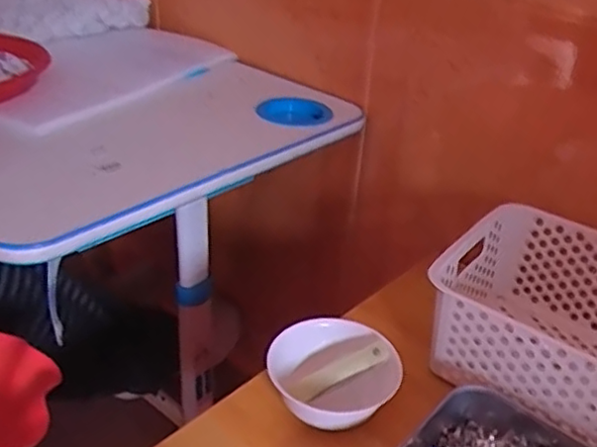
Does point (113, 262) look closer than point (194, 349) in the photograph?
No

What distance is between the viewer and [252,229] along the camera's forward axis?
1126mm

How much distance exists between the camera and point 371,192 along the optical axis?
0.892 metres

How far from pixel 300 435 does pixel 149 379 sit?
578 mm

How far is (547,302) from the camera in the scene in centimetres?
69.1

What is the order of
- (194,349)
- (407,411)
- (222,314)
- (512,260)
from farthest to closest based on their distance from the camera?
(222,314) > (194,349) > (512,260) > (407,411)

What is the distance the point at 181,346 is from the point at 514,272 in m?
0.504

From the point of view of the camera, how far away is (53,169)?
765mm

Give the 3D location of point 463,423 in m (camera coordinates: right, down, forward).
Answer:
(0.144, 0.174, 0.541)

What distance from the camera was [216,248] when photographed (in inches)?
44.97

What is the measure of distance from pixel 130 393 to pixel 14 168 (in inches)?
18.43

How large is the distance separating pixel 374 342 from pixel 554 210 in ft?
0.943

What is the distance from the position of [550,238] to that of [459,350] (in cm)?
19.2

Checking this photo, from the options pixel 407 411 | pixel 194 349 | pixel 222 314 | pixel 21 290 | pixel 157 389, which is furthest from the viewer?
pixel 222 314

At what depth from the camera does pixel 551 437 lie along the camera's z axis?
50.9cm

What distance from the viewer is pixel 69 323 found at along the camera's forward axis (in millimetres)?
851

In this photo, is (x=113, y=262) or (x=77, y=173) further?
(x=113, y=262)

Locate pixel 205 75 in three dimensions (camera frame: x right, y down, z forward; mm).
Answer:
(-125, -199, 853)

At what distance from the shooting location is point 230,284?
120.2 centimetres

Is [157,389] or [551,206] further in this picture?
[157,389]

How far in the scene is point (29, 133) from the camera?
2.269 feet

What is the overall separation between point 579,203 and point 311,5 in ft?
1.401

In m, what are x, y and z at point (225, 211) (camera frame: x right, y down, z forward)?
(-0.125, -0.021, 1.081)
